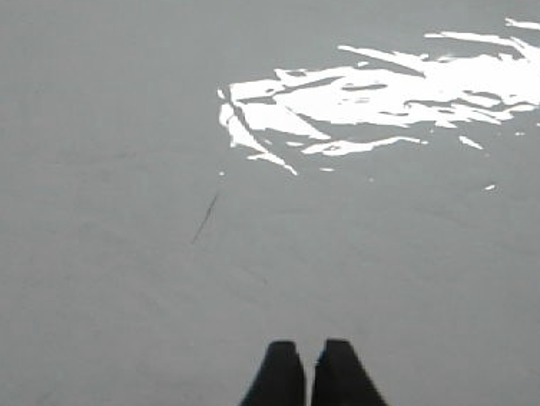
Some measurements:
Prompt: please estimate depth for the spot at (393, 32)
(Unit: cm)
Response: 22.9 centimetres

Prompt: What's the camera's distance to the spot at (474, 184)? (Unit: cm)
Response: 21.3 centimetres

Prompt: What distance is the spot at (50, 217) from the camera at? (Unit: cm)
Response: 20.2 centimetres

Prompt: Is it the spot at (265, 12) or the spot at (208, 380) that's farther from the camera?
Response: The spot at (265, 12)

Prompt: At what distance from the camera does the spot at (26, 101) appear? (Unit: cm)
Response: 21.4 centimetres

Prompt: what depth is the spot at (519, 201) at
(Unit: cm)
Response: 21.1 centimetres

